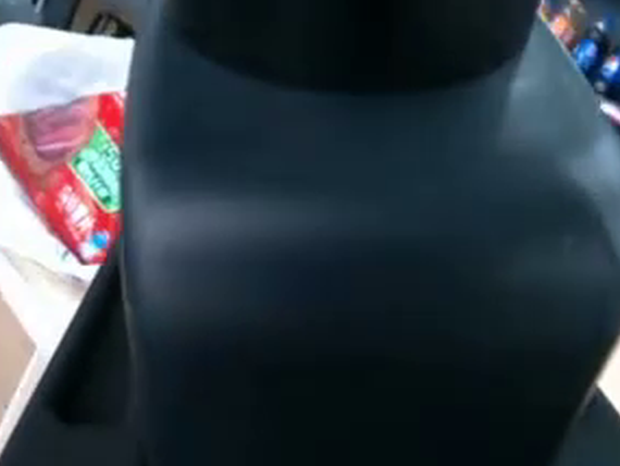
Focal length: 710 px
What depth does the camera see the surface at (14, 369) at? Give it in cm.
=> 113.3 cm
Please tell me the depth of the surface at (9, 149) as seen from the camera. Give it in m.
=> 0.461 m
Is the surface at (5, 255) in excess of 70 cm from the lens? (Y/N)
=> N
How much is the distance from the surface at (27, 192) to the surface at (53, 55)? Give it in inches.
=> 4.6 in
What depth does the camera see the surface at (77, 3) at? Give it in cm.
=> 87.5 cm
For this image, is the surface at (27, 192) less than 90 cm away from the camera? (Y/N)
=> Y
